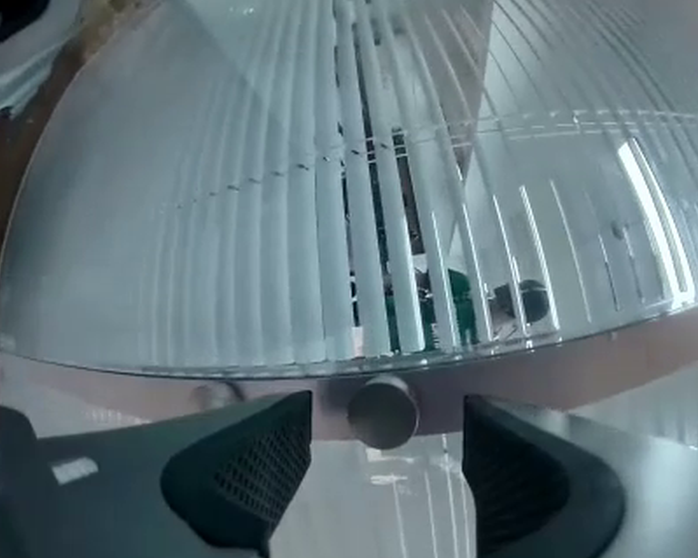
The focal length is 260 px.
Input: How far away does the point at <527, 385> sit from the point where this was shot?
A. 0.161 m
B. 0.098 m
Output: B.
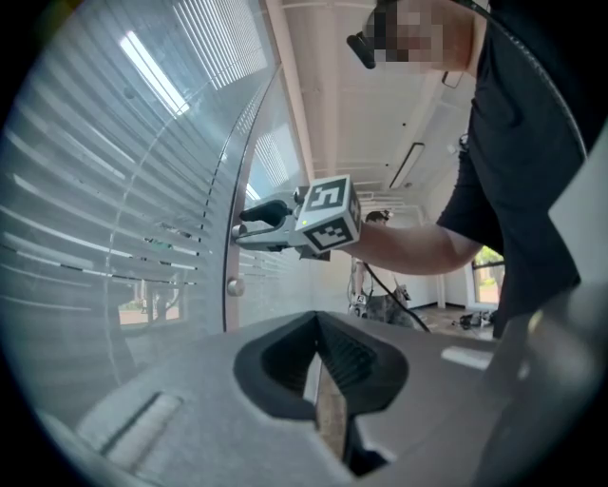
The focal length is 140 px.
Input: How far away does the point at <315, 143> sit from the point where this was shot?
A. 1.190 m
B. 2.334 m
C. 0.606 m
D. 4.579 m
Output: B.
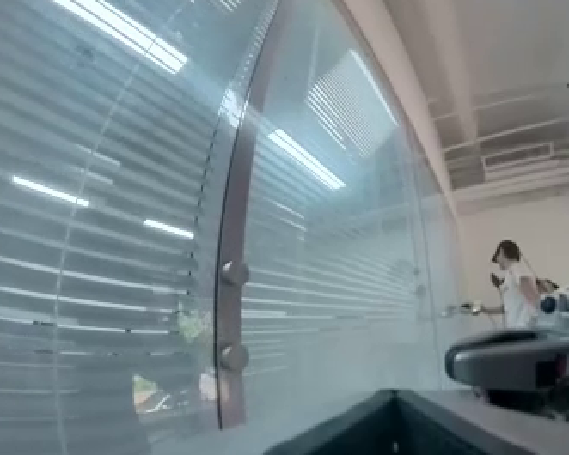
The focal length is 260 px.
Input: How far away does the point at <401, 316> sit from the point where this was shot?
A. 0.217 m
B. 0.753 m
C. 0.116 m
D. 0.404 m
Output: B.
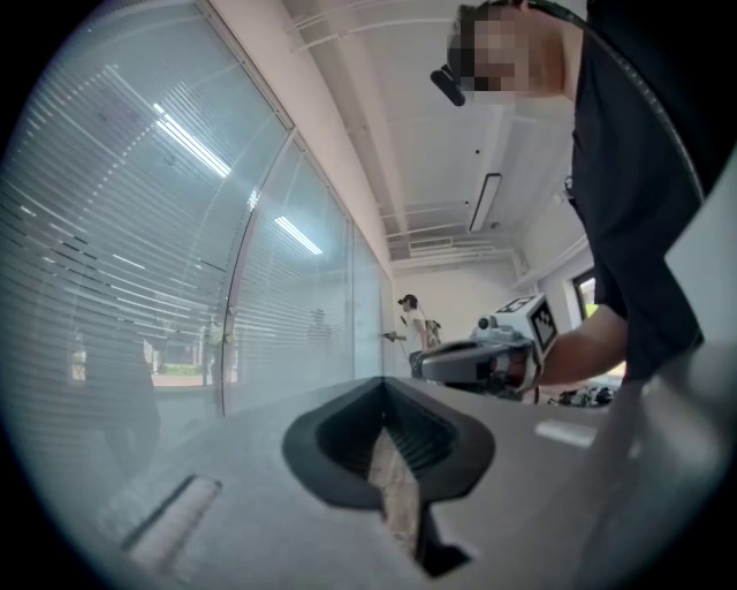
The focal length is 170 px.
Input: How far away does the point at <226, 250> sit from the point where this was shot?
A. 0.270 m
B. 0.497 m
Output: B.
